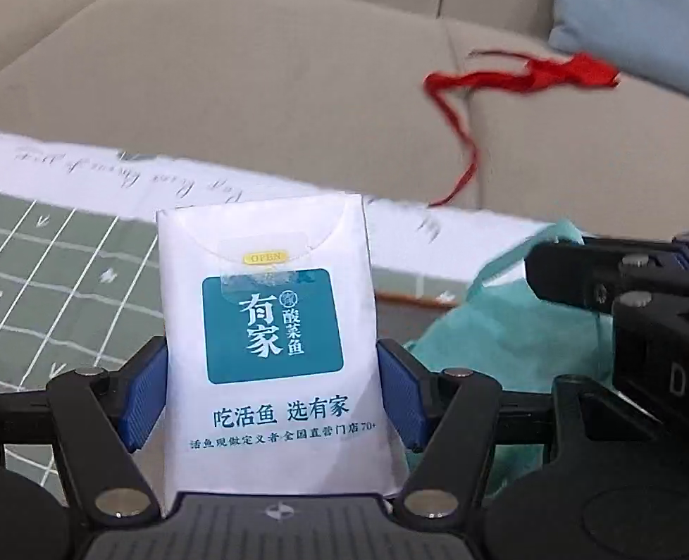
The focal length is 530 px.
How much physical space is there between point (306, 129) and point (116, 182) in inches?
9.03

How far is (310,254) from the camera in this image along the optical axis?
140 mm

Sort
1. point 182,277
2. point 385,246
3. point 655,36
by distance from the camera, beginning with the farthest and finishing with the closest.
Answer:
point 655,36
point 385,246
point 182,277

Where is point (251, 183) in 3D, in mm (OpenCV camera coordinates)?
(-91, -94, 504)

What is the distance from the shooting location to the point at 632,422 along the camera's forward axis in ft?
0.270

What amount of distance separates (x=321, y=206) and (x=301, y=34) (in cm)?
71.9

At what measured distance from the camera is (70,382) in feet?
0.286

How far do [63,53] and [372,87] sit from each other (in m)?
0.465

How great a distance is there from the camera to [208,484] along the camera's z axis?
12.1cm

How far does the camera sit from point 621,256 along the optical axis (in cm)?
13.3

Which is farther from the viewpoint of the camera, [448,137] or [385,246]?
[448,137]

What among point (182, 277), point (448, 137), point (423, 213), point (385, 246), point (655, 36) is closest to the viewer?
point (182, 277)

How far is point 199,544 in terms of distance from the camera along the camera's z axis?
53 mm

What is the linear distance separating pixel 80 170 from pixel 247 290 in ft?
1.411

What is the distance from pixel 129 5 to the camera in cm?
79.4

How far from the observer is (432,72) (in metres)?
0.732

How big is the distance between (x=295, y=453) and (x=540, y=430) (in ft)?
0.199

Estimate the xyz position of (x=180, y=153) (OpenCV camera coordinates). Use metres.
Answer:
(-0.173, -0.134, 0.527)

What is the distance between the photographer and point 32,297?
0.362m

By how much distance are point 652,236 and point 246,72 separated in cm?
56.6

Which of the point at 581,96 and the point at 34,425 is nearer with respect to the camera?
the point at 34,425

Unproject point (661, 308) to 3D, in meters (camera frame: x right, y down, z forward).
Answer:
(0.061, 0.007, 0.088)

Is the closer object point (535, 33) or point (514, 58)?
point (514, 58)
